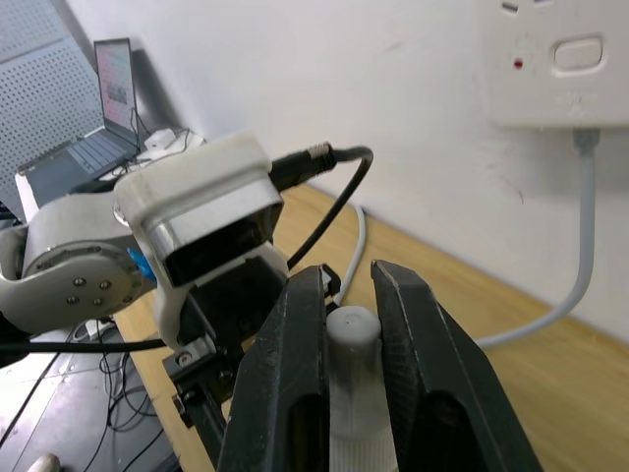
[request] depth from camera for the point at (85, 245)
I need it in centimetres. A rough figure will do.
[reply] It's roughly 18 centimetres from the lens.
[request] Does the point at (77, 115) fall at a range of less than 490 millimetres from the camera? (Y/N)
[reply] N
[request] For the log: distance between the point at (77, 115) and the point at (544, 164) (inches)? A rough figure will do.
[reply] The distance is about 54 inches.
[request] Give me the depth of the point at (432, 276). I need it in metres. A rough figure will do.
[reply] It's roughly 0.37 metres from the lens.
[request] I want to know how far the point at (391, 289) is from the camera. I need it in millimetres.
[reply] The depth is 85 millimetres.
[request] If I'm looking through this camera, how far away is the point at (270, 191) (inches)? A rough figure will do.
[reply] Looks like 5 inches.
